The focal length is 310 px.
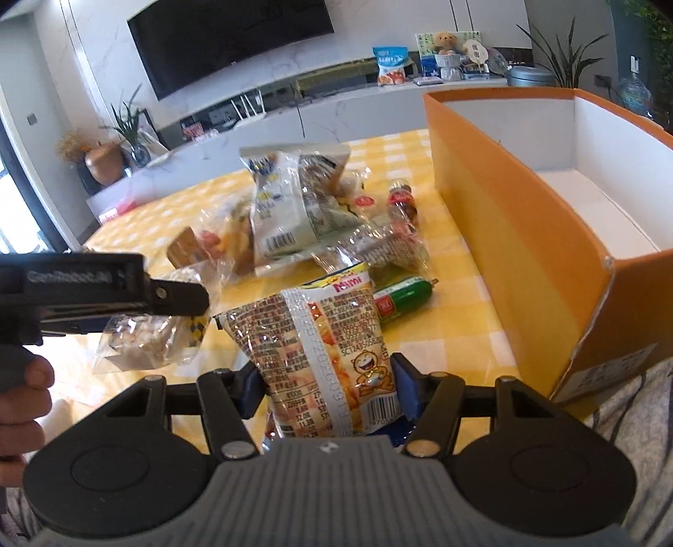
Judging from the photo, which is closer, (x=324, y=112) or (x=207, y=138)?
(x=324, y=112)

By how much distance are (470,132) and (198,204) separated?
48.6cm

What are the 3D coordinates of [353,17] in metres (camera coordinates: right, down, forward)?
(0.118, -1.451, 1.259)

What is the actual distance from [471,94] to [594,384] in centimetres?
29.6

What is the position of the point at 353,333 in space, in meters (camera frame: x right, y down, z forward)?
(0.008, 0.019, 0.120)

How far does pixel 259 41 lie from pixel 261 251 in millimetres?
1725

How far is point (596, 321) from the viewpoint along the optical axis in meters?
0.083

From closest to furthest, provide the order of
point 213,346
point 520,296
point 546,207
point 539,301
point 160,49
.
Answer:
1. point 546,207
2. point 539,301
3. point 520,296
4. point 213,346
5. point 160,49

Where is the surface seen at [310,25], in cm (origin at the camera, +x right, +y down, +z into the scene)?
(-11.2, -137.3, 125.0)

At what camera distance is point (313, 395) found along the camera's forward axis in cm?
11.2

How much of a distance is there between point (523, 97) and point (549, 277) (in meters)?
0.279

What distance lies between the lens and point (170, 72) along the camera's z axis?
144.9 centimetres

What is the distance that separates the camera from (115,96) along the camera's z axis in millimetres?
1594

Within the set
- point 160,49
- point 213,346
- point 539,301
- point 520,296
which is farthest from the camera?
point 160,49

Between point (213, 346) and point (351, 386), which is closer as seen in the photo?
point (351, 386)

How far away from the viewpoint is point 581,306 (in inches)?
3.56

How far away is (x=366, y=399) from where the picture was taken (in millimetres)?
116

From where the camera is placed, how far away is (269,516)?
0.042 m

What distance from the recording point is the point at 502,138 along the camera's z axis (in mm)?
296

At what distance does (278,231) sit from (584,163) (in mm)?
374

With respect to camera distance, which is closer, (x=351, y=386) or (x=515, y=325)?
(x=351, y=386)

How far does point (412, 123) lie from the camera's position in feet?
4.801

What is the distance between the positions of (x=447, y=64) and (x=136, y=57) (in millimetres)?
1976
